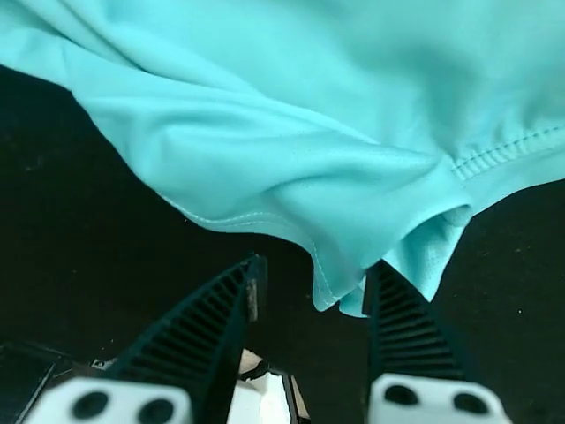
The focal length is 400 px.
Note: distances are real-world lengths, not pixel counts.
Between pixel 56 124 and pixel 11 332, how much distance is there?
150 mm

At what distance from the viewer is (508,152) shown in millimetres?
142

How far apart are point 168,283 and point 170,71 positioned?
0.384ft

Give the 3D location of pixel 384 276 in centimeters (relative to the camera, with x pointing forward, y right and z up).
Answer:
(11.8, 2.7, -1.9)

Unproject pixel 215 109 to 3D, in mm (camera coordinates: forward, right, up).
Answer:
(135, -26, 35)

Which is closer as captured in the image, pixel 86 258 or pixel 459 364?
pixel 459 364

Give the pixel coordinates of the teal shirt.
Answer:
(265,133)

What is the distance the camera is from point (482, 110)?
136 mm

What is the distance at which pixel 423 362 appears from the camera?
8.6 centimetres

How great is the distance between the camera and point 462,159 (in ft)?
0.478

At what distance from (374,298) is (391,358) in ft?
0.074

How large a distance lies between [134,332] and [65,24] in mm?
169

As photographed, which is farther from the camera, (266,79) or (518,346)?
(518,346)

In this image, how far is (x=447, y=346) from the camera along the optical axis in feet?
0.295

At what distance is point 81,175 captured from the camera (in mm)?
179

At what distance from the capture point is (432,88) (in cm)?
13.7

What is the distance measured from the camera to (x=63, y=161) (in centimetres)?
17.6

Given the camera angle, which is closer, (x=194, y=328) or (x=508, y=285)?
(x=194, y=328)
